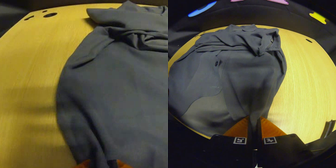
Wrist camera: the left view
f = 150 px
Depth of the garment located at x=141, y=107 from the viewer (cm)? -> 17.2 cm.
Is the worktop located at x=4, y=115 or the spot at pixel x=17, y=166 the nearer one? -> The spot at pixel x=17, y=166.
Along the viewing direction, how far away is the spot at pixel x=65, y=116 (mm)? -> 178 mm.
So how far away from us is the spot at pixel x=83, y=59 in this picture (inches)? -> 9.8 in.
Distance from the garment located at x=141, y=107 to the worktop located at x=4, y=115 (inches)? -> 7.8 in.
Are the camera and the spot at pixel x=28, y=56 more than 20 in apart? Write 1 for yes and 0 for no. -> 0
